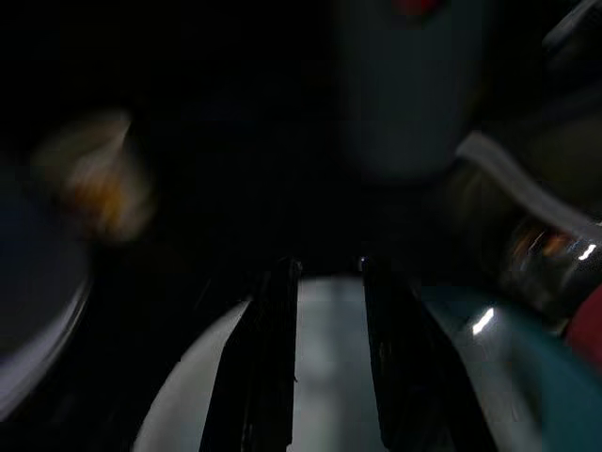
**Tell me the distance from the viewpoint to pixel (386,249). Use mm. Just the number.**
297

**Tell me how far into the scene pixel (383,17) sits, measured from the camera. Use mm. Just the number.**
256

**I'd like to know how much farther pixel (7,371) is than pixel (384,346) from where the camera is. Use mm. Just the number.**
169

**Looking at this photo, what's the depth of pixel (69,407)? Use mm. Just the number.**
245

